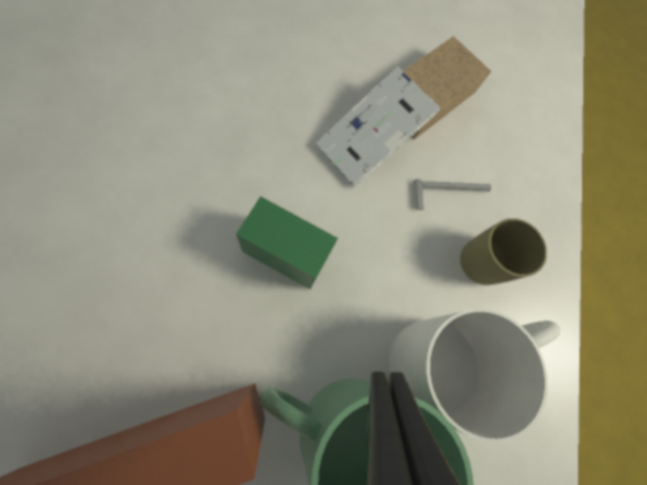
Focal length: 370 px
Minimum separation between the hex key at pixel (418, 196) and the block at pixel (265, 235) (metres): 0.090
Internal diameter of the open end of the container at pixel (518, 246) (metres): 0.043
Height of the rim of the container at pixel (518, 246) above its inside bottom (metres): 0.048
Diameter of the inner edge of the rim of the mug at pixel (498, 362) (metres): 0.072
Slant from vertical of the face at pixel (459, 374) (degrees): 90
